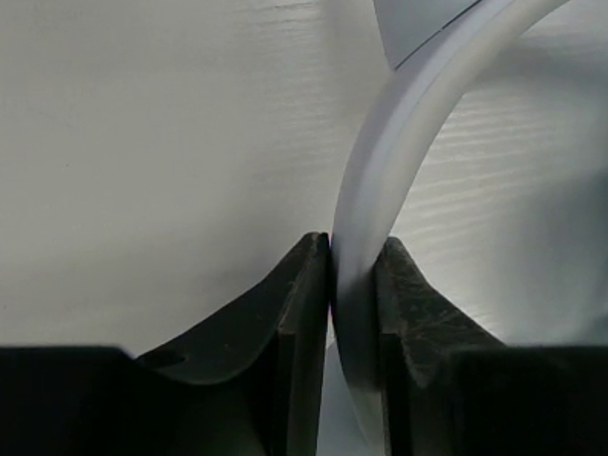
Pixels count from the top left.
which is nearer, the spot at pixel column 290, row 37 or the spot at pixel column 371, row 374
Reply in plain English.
It looks like the spot at pixel column 371, row 374 is nearer.

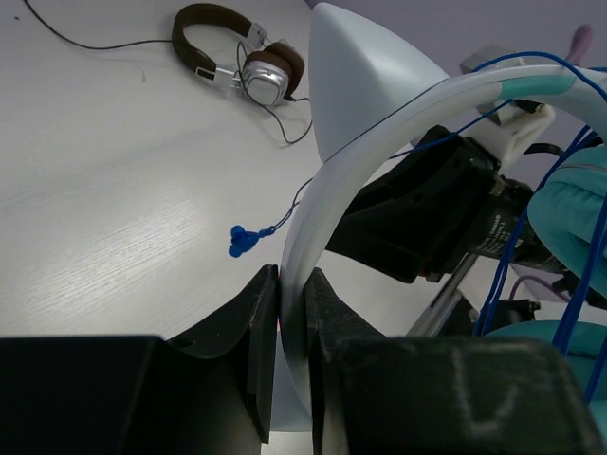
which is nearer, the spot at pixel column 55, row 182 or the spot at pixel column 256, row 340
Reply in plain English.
It looks like the spot at pixel column 256, row 340 is nearer.

